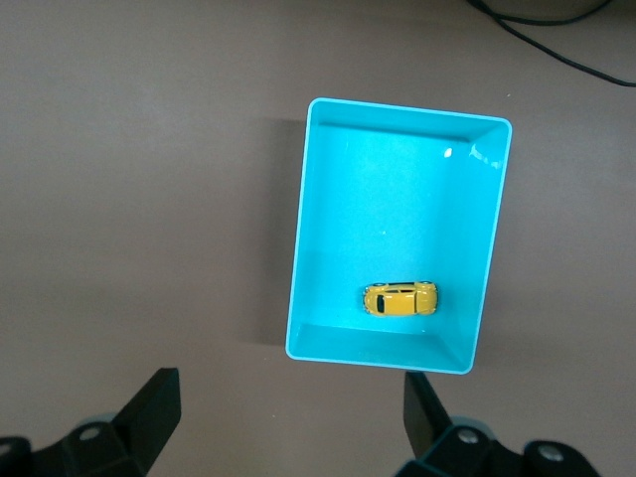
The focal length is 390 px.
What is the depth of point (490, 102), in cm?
54.1
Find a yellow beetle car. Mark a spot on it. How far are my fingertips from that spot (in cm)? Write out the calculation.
Where the fingertips would meet: pixel (295, 380), depth ≈ 16.4 cm
Yellow beetle car: pixel (407, 298), depth ≈ 54.4 cm
Forward = object depth - fingertip depth = 54.4 - 16.4 = 38.0 cm
Right of the fingertips ≈ 13.5 cm
Down from the fingertips ≈ 2.3 cm
Distance = sqrt(forward^2 + right^2 + down^2) = sqrt(38.0^2 + 13.5^2 + 2.3^2) = 40.4 cm
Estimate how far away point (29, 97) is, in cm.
53.6
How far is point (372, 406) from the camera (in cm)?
60.2
